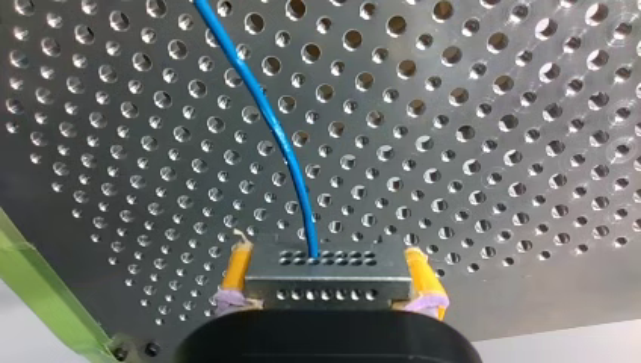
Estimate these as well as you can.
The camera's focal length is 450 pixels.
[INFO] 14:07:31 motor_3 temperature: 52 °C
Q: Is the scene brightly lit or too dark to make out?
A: Brightly lit and easy to make out.
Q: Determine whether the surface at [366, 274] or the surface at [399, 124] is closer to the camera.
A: Comparing how far the surface at [366, 274] and the surface at [399, 124] are from the camera, the nearer is the surface at [366, 274].
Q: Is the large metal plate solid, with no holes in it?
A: No, the metal plate is covered in many round holes.
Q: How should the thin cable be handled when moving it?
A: Gently, without kinking or yanking it.
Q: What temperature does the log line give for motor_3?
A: 52 °C
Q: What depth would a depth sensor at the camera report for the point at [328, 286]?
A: The estimated depth of the point at [328, 286] from the camera is 12cm.
